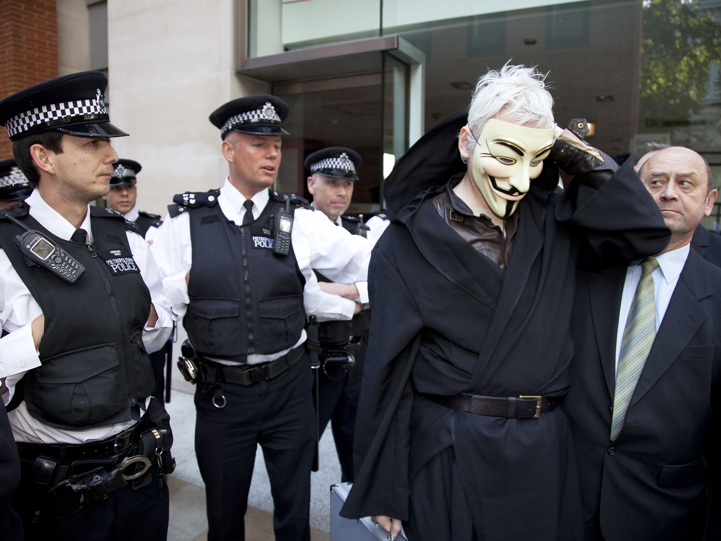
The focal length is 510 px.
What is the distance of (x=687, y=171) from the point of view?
1989 millimetres

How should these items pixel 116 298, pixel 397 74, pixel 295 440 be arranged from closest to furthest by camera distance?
pixel 116 298
pixel 295 440
pixel 397 74

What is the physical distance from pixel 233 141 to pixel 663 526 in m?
2.62

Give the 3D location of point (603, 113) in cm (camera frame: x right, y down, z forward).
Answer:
(380, -246, 806)

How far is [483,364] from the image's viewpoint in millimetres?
1620

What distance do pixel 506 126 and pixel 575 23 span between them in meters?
4.20

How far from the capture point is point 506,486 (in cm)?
161

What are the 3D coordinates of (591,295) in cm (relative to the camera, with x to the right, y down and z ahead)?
(83, 9, 185)

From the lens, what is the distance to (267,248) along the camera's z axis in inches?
105

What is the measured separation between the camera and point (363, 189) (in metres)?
5.74

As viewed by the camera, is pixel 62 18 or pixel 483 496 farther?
pixel 62 18

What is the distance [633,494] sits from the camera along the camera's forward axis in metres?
1.69

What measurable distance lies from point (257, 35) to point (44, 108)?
4.03 meters

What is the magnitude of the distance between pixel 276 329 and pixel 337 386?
0.94 meters

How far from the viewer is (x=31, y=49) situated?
7552 mm

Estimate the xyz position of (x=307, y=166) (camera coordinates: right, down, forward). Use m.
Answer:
(-0.46, -0.90, 4.43)

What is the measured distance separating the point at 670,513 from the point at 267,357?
179 cm

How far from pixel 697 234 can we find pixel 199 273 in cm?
285

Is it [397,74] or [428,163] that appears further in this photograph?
[397,74]

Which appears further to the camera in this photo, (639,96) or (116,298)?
(639,96)

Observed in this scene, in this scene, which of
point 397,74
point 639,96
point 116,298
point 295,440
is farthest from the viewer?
point 639,96

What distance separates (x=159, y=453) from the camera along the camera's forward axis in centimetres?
202

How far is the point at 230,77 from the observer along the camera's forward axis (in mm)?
5255
